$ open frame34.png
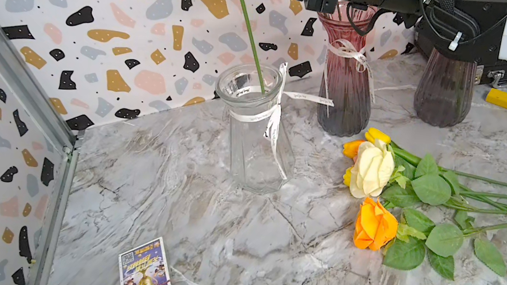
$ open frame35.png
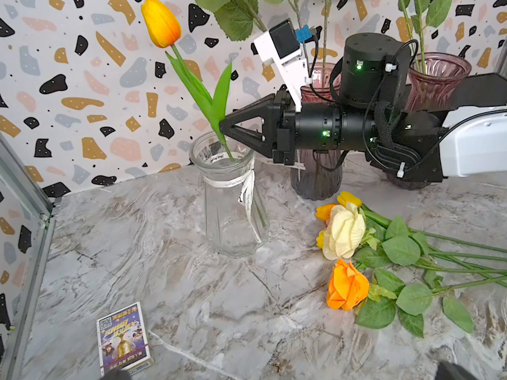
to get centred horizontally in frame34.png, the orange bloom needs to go left.
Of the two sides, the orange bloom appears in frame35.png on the right.
